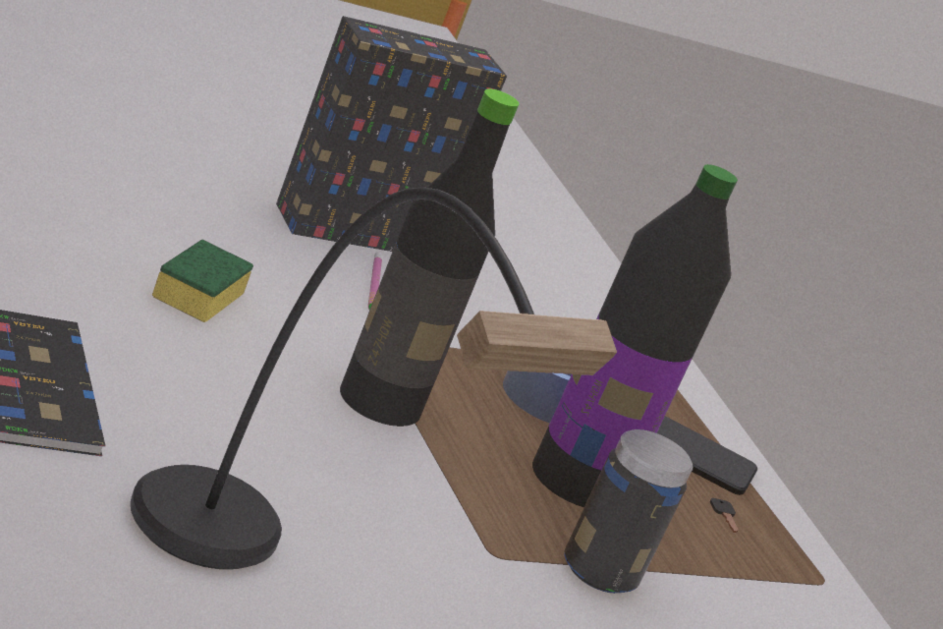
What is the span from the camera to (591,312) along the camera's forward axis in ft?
6.511

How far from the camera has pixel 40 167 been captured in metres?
1.806

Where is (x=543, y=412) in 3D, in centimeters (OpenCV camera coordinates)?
(6.7, 9.0, 171.7)

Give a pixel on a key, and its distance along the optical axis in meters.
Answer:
[725,511], 1.687 meters

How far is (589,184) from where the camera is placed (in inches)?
200.56

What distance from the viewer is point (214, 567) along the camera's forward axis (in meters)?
1.330

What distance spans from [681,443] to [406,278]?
0.363 meters

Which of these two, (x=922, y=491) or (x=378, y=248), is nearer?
(x=378, y=248)

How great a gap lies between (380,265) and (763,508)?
1.489ft

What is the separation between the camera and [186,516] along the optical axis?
134.7cm

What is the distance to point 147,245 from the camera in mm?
1743

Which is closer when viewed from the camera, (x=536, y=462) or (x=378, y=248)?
(x=536, y=462)

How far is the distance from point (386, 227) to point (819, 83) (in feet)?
17.492

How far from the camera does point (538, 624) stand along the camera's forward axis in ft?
4.671

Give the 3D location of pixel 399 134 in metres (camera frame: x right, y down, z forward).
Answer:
(-0.072, -0.181, 1.860)

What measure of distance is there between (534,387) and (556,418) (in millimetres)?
108

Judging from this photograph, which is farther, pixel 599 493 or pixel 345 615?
pixel 599 493

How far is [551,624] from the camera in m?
1.430

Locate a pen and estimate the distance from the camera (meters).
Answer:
[375,277], 1.843 meters
